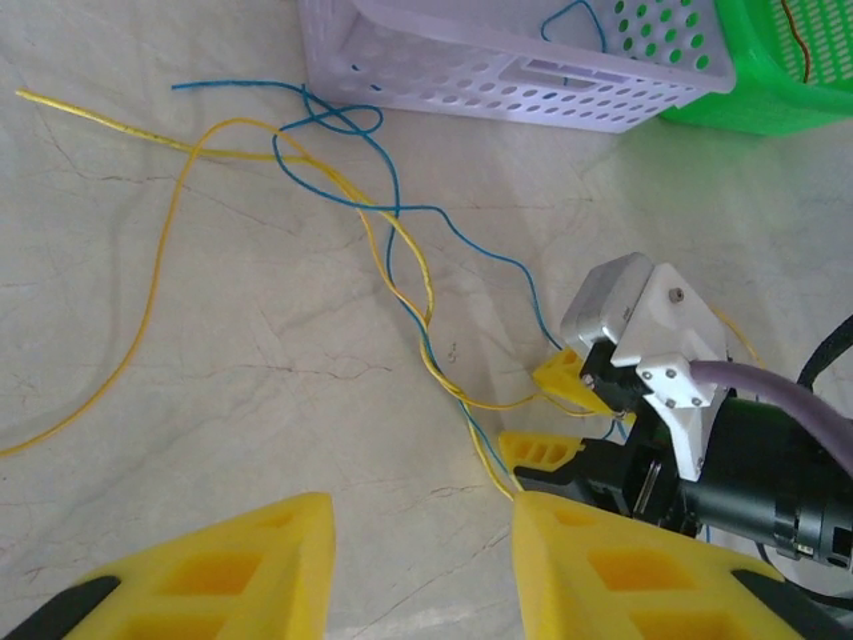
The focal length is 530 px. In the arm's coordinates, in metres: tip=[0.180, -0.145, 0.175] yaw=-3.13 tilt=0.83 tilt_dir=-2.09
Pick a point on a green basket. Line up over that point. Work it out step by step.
Green basket: at (744, 112)
Where the gripper would land: (246, 479)
Gap right in the picture ≈ 0.331 m
Gap up in the picture ≈ 0.253 m
Picture right, in the arm's axes = (cos(yaw), sin(yaw)) = (cos(-3.13), sin(-3.13)) = (-1.000, -0.012)
Picture up, in the arm's axes = (-sin(yaw), cos(yaw)) = (0.012, -1.000)
Move = gap right × picture right + gap up × picture up = 0.331 × (-1.000, -0.012) + 0.253 × (0.012, -1.000) = (-0.328, -0.257) m
Target = tip + move = (0.180, -0.145) + (-0.328, -0.257) = (-0.148, -0.402) m
Length of the move = √((-0.328)² + (-0.257)²) = 0.417 m
Lined up before moving (within 0.02 m)? 0.417 ≥ 0.02, so no
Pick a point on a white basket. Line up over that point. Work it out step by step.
White basket: at (443, 56)
Where the gripper would land: (246, 479)
Gap right in the picture ≈ 0.061 m
Gap up in the picture ≈ 0.188 m
Picture right, in the arm's axes = (cos(yaw), sin(yaw)) = (cos(-3.13), sin(-3.13)) = (-1.000, -0.012)
Picture up, in the arm's axes = (-sin(yaw), cos(yaw)) = (0.012, -1.000)
Move = gap right × picture right + gap up × picture up = 0.061 × (-1.000, -0.012) + 0.188 × (0.012, -1.000) = (-0.059, -0.189) m
Target = tip + move = (0.180, -0.145) + (-0.059, -0.189) = (0.121, -0.334) m
Length of the move = √((-0.059)² + (-0.189)²) = 0.198 m
Lined up before moving (within 0.02 m)? 0.198 ≥ 0.02, so no
